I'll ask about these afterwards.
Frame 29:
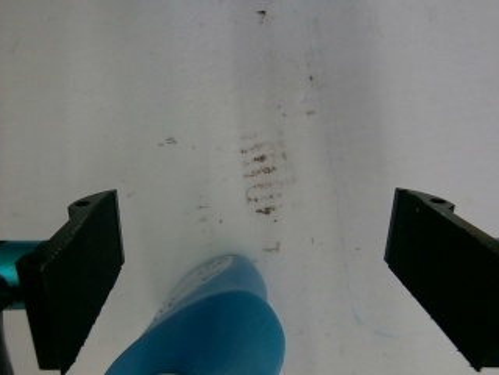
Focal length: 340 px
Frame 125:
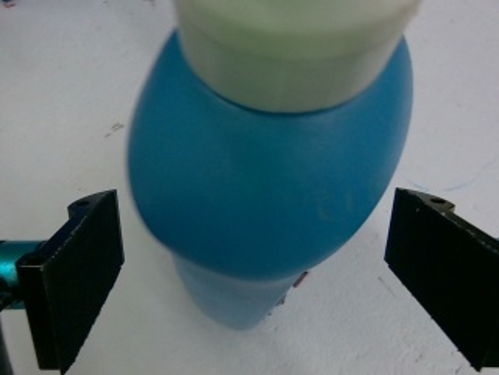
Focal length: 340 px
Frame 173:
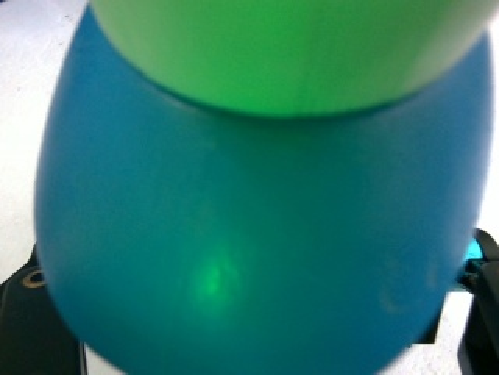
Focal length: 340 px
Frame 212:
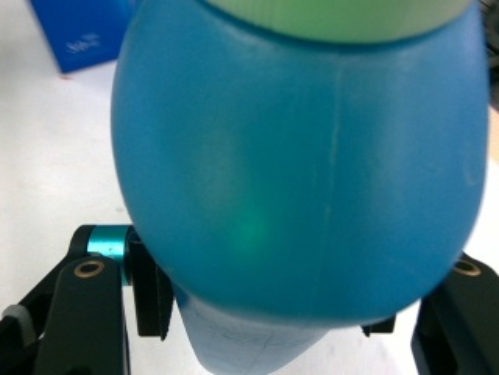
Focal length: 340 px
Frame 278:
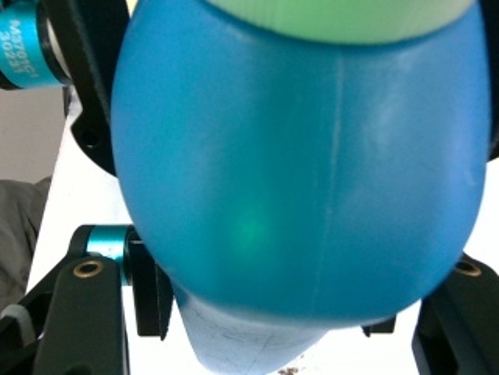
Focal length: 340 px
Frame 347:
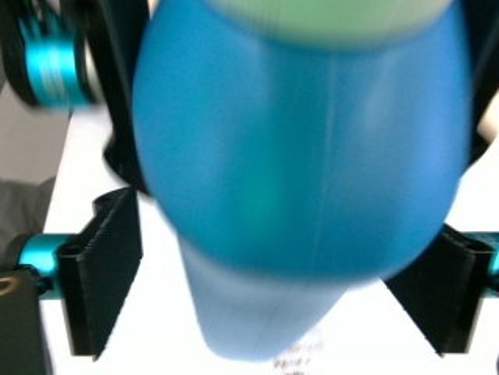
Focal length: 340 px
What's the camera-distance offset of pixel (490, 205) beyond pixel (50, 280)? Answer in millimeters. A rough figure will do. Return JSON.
{"estimate_mm": 318}

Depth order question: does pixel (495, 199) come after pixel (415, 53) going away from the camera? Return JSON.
{"estimate": true}

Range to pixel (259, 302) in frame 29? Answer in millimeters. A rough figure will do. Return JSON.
{"estimate_mm": 149}

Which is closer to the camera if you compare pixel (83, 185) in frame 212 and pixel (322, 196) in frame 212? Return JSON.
{"estimate": "pixel (322, 196) in frame 212"}

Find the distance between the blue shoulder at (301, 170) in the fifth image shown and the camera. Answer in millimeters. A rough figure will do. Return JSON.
{"estimate_mm": 44}

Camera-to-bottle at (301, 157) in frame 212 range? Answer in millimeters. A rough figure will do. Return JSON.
{"estimate_mm": 46}

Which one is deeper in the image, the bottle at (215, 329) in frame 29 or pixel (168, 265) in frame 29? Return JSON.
{"estimate": "pixel (168, 265) in frame 29"}

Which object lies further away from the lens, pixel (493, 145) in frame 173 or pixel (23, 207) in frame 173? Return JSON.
{"estimate": "pixel (493, 145) in frame 173"}

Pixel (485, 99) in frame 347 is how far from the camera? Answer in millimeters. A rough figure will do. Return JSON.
{"estimate_mm": 67}

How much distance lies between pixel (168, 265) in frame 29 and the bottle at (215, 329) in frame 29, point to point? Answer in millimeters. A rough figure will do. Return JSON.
{"estimate_mm": 164}

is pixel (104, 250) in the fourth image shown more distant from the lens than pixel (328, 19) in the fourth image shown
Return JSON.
{"estimate": true}

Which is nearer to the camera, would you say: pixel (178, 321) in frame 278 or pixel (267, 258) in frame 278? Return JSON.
{"estimate": "pixel (267, 258) in frame 278"}

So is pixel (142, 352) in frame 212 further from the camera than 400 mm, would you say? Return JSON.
{"estimate": false}

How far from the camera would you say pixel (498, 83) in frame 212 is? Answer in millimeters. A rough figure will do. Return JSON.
{"estimate_mm": 1403}

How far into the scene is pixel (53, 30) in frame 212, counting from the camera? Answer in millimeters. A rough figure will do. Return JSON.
{"estimate_mm": 329}

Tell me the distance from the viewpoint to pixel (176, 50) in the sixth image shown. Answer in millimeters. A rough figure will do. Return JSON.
{"estimate_mm": 51}

